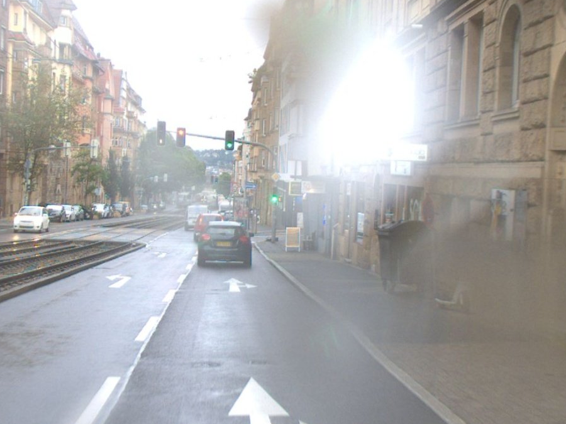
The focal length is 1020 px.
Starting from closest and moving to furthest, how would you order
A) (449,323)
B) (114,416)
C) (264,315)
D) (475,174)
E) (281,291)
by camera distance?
(114,416)
(449,323)
(264,315)
(475,174)
(281,291)

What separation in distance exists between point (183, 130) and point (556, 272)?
42637 mm

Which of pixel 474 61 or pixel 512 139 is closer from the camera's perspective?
pixel 512 139

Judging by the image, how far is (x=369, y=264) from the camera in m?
31.1

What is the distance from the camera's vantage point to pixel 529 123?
15366 mm

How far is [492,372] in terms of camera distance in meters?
10.0

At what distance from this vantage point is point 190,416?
7.85m

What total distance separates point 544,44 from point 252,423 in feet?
29.5

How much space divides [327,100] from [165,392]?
38.7 m

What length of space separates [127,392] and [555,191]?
7830mm

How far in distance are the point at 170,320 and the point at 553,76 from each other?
6.37 m

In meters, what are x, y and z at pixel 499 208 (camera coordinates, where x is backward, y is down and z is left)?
(-15.37, -0.05, -3.25)

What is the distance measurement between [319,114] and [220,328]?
35286 mm

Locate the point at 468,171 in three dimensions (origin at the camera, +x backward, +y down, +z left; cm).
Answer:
(-1902, -72, -344)

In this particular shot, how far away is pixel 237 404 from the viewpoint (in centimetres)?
830

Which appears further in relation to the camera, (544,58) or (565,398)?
(544,58)

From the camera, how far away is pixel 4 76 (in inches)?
3104

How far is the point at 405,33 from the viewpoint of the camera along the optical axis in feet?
84.3

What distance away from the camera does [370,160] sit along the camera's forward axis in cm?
3178

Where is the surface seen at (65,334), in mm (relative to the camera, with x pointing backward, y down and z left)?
(-12739, 1479, 2746)

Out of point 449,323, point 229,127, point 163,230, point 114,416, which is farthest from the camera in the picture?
point 163,230

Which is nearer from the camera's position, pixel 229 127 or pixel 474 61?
pixel 474 61

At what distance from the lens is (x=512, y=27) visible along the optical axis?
17.0 m
